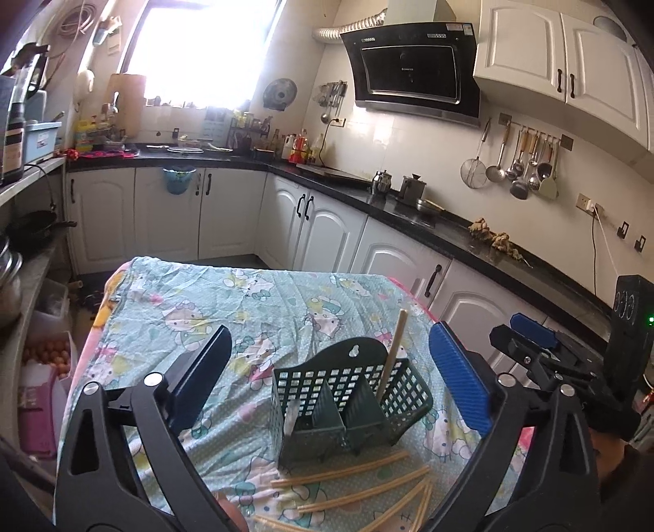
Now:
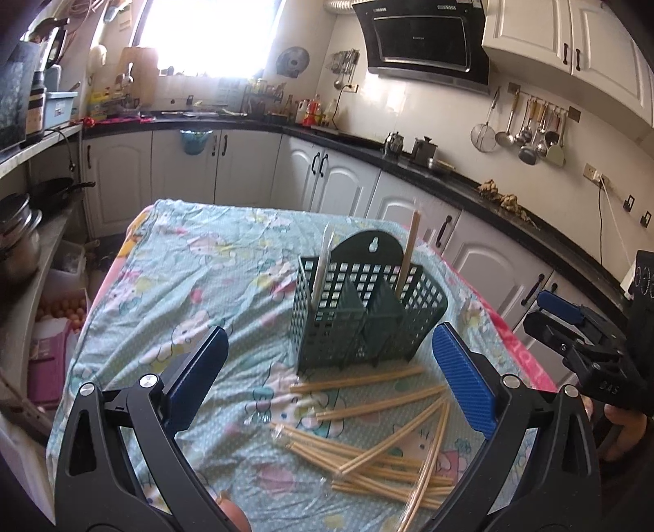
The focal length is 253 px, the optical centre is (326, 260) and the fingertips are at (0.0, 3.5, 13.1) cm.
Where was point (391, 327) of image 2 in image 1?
[371, 431]
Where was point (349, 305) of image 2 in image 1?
[325, 424]
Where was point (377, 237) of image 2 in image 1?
[357, 345]
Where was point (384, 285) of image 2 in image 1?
[366, 386]
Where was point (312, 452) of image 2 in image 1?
out of view
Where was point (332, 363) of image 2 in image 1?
[312, 457]
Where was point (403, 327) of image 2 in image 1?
[384, 428]
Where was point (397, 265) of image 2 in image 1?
[381, 364]
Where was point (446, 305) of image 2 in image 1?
[431, 404]
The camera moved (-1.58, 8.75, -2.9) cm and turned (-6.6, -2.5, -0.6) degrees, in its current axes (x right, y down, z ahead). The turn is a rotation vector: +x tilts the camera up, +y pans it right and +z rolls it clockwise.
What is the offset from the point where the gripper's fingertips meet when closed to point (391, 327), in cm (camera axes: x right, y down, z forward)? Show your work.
Same point in image 1: (371, 431)
Lens distortion: too large to triangulate
Estimated depth ≈ 28.3 cm
Right of the camera ≈ 7.6 cm
Down from the camera ≈ 7.9 cm
Offset = (right, down, depth) - fingertips = (7.6, 7.9, 28.3) - (0.0, 3.5, 13.1) = (7.6, 4.4, 15.2) cm
Between the fingers? no
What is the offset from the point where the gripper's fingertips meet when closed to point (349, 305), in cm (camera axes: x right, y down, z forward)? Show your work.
Same point in image 1: (325, 424)
Lens distortion: too large to triangulate
Estimated depth ≈ 29.5 cm
Right of the camera = (x - centre x) * depth / focal length = (349 - 326) * 29.5 / 253 = 2.7 cm
Down from the camera = (y - centre y) * depth / focal length = (305 - 260) * 29.5 / 253 = 5.2 cm
Offset = (right, down, depth) - fingertips = (2.7, 5.2, 29.5) - (0.0, 3.5, 13.1) = (2.7, 1.7, 16.4) cm
Between the fingers? no
